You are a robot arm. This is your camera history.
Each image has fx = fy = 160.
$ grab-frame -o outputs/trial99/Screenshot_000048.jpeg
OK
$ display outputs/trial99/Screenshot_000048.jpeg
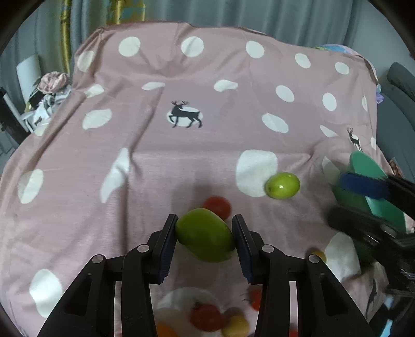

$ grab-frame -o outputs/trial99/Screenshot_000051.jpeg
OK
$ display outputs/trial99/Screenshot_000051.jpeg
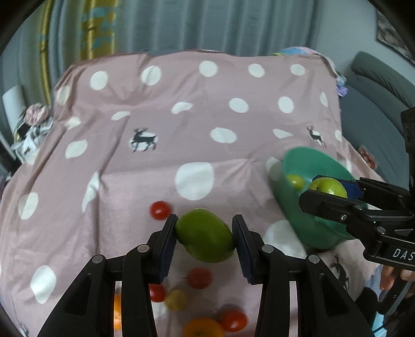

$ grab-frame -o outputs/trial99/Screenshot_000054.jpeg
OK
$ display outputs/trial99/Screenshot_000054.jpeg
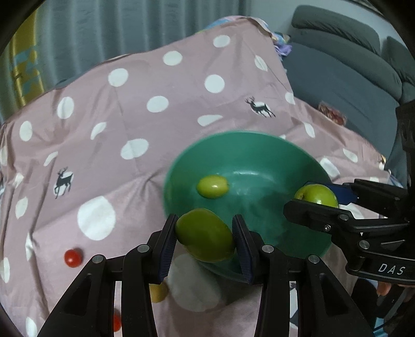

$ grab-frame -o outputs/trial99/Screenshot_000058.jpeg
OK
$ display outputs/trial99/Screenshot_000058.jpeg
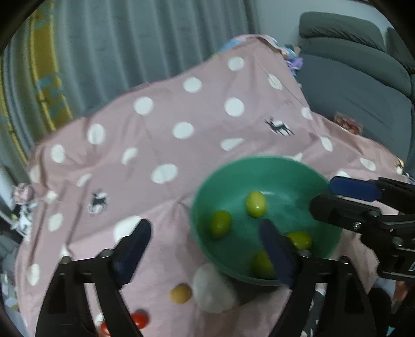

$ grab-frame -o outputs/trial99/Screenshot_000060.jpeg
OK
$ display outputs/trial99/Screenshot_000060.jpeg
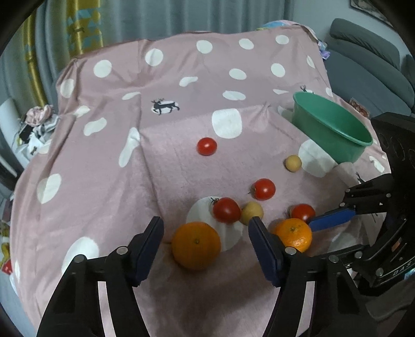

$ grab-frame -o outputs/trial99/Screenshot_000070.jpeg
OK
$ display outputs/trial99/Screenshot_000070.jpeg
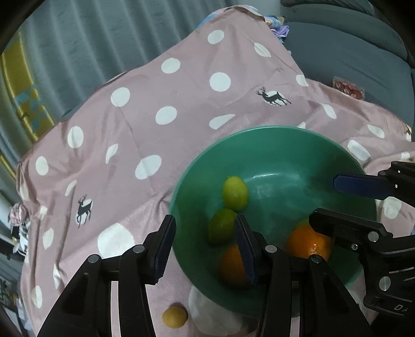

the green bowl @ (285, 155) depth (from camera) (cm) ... 20.4
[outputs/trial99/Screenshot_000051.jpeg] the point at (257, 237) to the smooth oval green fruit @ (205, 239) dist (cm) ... 3.2
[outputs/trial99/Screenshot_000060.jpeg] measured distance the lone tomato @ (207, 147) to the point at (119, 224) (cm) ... 16.5
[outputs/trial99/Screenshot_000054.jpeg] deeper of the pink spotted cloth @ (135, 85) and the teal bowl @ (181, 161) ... pink spotted cloth
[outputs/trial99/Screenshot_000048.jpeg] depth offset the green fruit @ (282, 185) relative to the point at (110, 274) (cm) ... 12.5
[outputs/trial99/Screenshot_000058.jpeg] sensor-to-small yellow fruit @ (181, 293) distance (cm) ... 16.7
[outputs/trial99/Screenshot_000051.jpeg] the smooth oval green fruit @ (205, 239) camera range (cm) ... 9.2
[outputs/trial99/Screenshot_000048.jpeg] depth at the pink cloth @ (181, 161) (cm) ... 18.8
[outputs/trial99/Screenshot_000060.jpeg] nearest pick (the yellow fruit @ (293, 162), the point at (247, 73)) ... yellow fruit @ (293, 162)
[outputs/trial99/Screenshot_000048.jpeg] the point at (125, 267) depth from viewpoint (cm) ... 6.0
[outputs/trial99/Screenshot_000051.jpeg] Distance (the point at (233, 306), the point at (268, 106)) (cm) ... 60.9
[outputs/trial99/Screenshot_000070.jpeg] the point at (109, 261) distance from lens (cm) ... 6.3
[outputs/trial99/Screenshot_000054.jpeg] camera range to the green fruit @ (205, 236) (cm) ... 9.2
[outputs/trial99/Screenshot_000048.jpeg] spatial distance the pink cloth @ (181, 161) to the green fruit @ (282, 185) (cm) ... 12.8
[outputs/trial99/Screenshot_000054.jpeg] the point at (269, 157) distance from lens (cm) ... 24.6
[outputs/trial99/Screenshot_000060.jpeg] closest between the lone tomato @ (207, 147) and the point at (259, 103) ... lone tomato @ (207, 147)
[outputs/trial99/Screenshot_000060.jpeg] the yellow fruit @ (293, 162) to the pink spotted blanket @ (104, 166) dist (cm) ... 30.8
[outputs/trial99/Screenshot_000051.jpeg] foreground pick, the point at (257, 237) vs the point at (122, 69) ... point at (257, 237)
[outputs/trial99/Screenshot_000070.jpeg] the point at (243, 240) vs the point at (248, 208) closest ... point at (243, 240)
